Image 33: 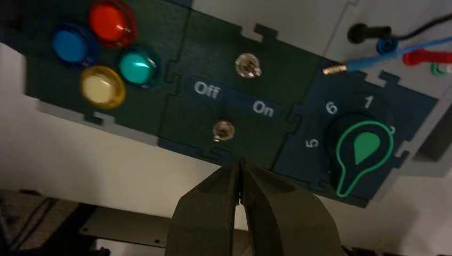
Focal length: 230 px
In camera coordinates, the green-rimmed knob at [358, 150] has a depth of 16.7 centimetres.
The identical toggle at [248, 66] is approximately 1.8 centimetres in width.
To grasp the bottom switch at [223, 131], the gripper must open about 1.8 centimetres.
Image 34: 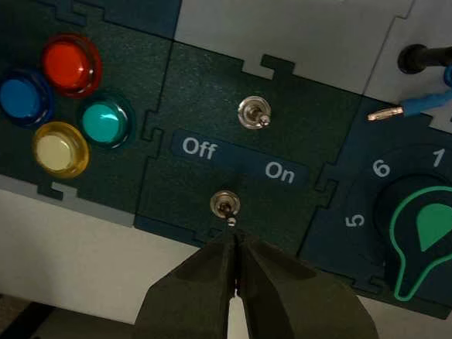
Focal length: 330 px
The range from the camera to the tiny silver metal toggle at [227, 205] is 18.7 centimetres.
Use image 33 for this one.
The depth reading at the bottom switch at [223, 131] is 18.5 centimetres.
